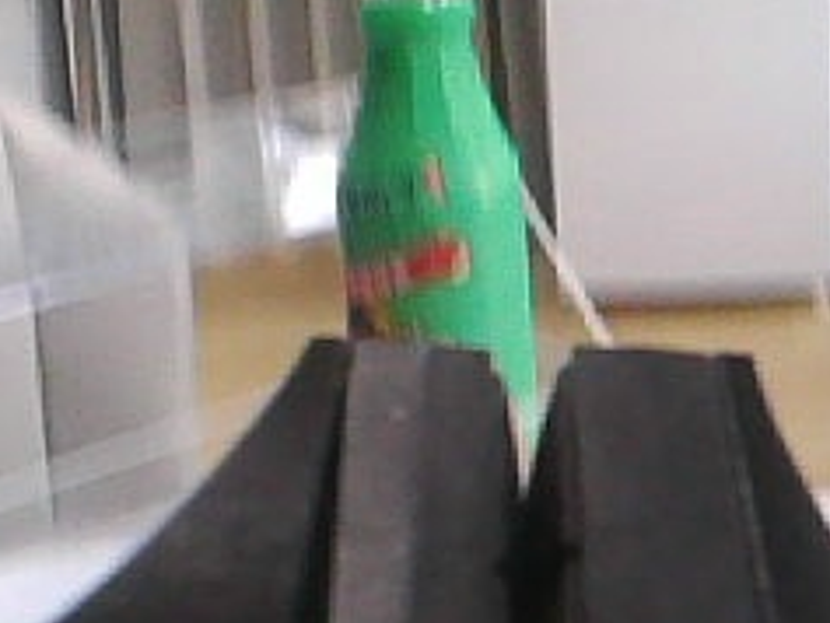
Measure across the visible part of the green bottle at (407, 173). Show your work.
Actual span ≈ 6.1 cm
Endpoints: (340, 179), (518, 164)
Apparent span = sqrt((518 - 340)^2 + (179 - 164)^2) = 179 px
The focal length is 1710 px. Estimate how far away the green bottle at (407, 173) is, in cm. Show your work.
Depth = focal length * actual span / apparent span = 1710 * 6.1 / 179 = 58.3 cm
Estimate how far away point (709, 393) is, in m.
0.106
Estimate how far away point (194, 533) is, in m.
0.088
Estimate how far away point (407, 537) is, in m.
0.093
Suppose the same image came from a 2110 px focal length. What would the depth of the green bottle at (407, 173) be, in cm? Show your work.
Depth = focal length * actual span / apparent span = 2110 * 6.1 / 179 = 71.9 cm
